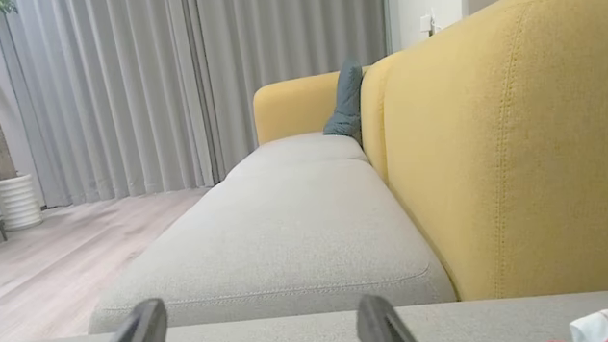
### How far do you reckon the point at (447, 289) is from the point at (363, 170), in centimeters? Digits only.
80.4

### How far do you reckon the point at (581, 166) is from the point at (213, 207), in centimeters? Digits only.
79.5

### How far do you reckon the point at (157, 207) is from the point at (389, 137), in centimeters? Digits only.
230.6

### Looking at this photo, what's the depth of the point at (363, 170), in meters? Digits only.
1.456

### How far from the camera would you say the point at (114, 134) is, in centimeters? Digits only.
398.3

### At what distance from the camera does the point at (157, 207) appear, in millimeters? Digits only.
3372

